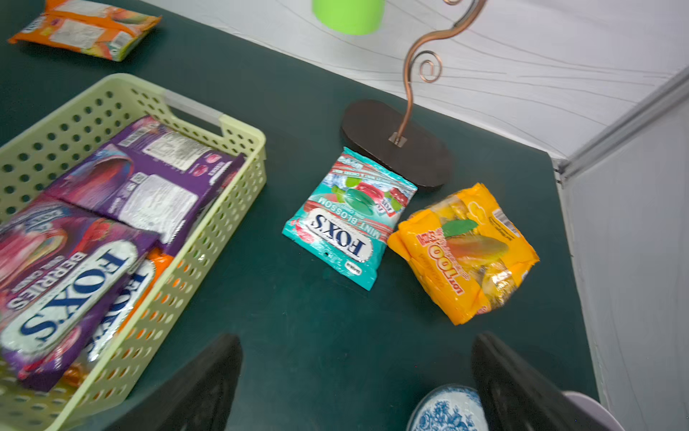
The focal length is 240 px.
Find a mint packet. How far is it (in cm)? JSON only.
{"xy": [350, 220], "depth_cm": 34.7}
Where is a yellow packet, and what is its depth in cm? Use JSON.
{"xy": [465, 253], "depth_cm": 32.1}
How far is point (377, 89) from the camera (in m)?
0.530
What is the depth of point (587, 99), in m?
0.444
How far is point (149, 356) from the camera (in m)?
0.241
